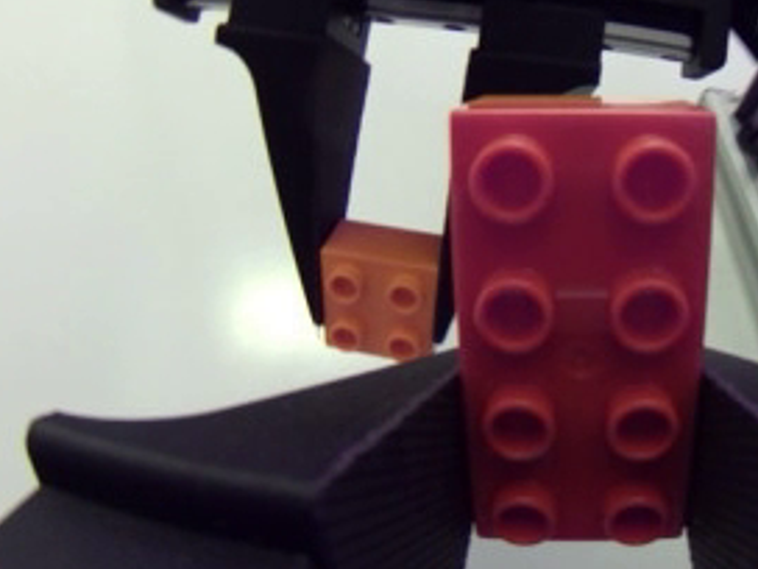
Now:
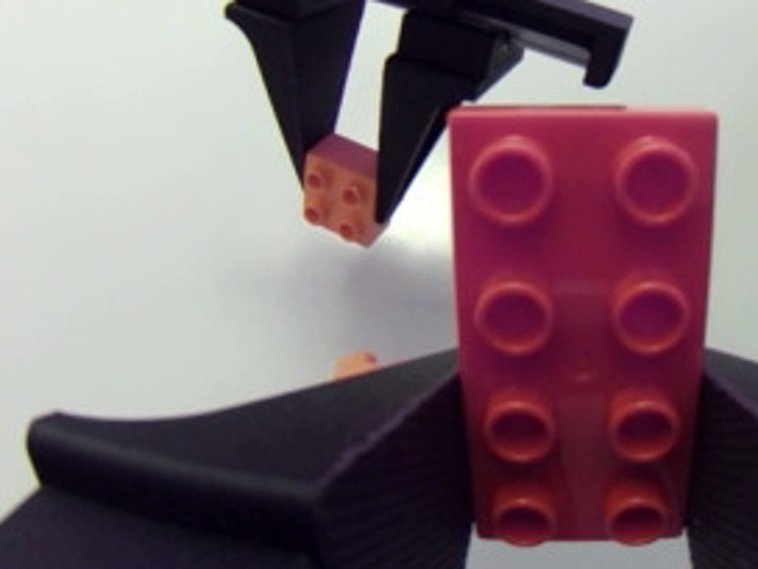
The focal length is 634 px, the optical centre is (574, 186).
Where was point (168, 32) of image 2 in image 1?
[97, 157]
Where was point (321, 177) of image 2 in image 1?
moved
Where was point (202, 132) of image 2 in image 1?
[138, 278]
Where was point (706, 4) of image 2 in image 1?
hidden
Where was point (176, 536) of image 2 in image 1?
on the gripper
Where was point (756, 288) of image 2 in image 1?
hidden
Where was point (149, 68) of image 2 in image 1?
[79, 197]
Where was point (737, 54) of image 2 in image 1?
hidden
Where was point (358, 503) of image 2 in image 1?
on the gripper
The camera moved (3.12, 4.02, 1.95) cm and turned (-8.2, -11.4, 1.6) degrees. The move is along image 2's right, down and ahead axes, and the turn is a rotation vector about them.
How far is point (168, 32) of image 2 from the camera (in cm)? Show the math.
Same point in image 1: (97, 157)
Lens distortion: too large to triangulate
Depth by eye ≈ 33.4 cm
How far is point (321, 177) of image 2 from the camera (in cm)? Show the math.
Same point in image 1: it moved, so can't triangulate
Depth by eye ≈ 21.9 cm
